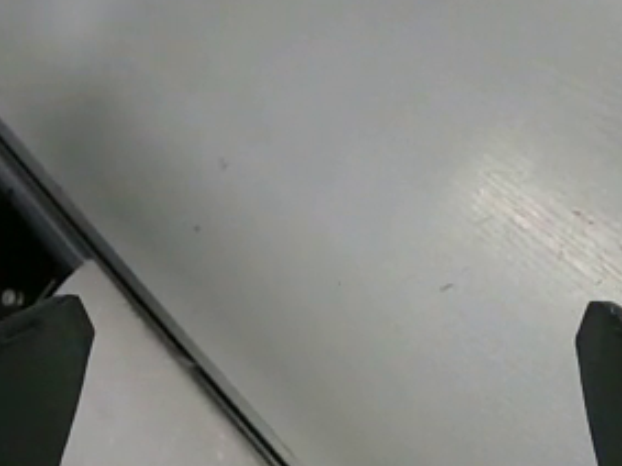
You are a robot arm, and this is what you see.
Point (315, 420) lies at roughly 16.3 in from the camera.
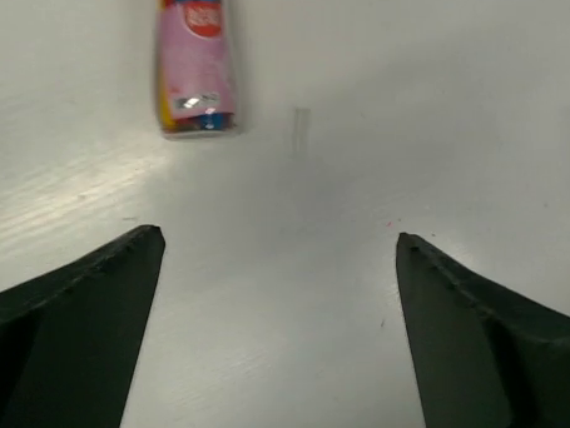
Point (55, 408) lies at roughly 3.5 in from the camera.
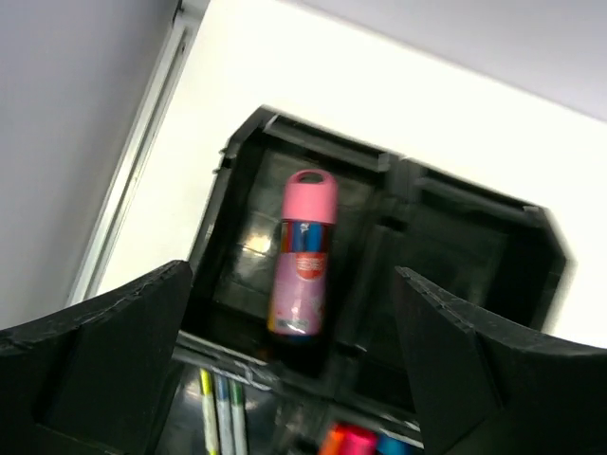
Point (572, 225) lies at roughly 12.9 in from the camera.
